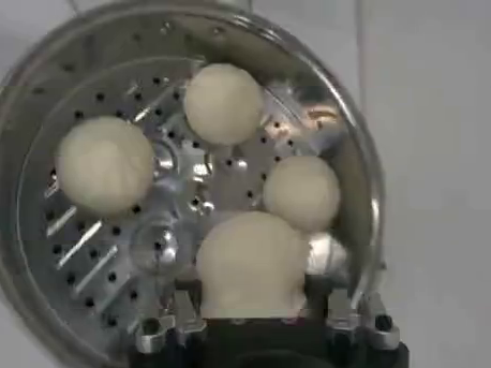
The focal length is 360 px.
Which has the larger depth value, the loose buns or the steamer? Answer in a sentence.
I think the loose buns.

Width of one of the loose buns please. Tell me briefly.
7.2 centimeters

